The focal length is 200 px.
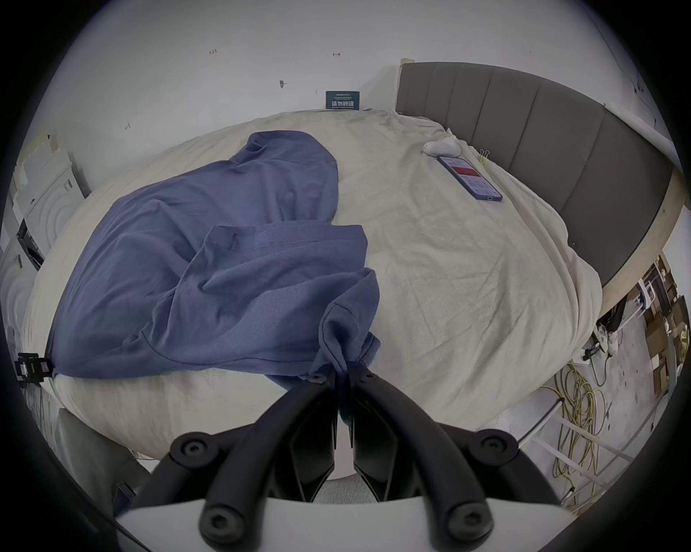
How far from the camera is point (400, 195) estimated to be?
284 millimetres

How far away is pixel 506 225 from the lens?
0.260 metres

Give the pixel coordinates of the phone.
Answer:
(469,178)

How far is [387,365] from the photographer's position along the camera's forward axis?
15.0 centimetres

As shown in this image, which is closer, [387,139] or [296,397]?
[296,397]

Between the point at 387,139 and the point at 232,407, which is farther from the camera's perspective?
the point at 387,139

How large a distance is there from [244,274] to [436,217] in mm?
248

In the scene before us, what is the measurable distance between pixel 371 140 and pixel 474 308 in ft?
1.481

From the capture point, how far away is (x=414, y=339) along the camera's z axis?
162 mm

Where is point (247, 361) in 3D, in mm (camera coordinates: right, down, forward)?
(-73, 63, 131)

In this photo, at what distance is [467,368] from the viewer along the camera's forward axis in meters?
0.144

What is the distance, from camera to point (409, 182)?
30.9 cm

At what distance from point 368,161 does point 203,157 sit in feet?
1.484

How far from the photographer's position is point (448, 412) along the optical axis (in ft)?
0.407

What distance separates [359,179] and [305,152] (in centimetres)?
14.7

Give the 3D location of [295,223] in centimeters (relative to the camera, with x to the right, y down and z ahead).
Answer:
(-5.1, -5.4, 20.0)

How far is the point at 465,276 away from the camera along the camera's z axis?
202 mm

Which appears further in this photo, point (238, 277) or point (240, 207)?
point (240, 207)
